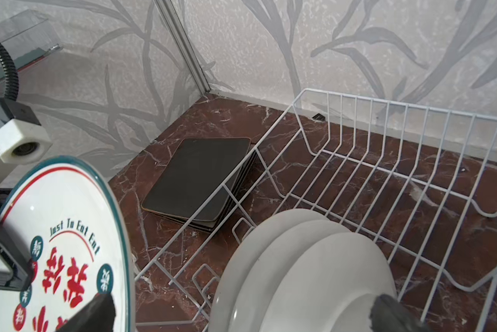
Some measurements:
**Name the object, the dish rack at (411, 173) or the smaller plate at (288, 247), that is closer to the gripper's fingertips.
Options: the dish rack | the smaller plate**
the smaller plate

**which way from the gripper is the round plate at (60, 213) in the image, left or right?
Options: right | left**
left

**How does the dish rack at (411, 173) compare with the round plate at (60, 213) in distance from the camera? Answer closer or farther.
Options: farther | closer**
farther

